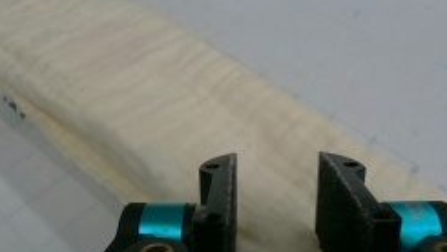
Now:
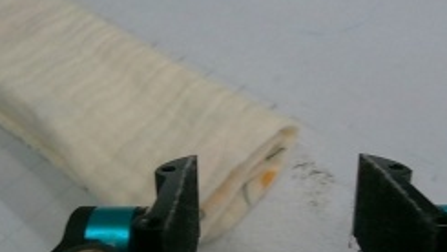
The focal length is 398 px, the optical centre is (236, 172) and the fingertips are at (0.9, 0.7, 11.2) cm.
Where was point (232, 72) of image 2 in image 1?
[358, 117]
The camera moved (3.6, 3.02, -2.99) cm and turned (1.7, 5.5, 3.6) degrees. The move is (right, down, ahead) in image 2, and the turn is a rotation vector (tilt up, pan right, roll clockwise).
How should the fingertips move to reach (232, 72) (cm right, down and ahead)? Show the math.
Same point in image 1: (358, 117)
Lens distortion: small
Without the rotation = (358, 117) rotated by (-1.7, -5.5, -3.6) degrees = (314, 124)
Parallax in x = 314 - 232 = 82 px
Pixels from centre = 314 - 236 = 78 px
Depth = (focal length × move right - pixels from centre × move ahead) / parallax = (398 × 3.6 - 78 × (-2.99)) / 82 = (1432.8 - (-233.22)) / 82 = 1666.02 / 82 = 20.3 cm
Right of the camera = (x - centre x) × depth / focal length = (232 - 236) × 20.3 / 398 = -0.2 cm
Down from the camera = (y - centre y) × depth / focal length = (72 - 172) × 20.3 / 398 = -5.1 cm
Offset = (right, down, depth) - fingertips = (-0.2, -5.1, 20.3) - (0.9, 0.7, 11.2) = (-1.1, -5.8, 9.1) cm
Between the fingers? no
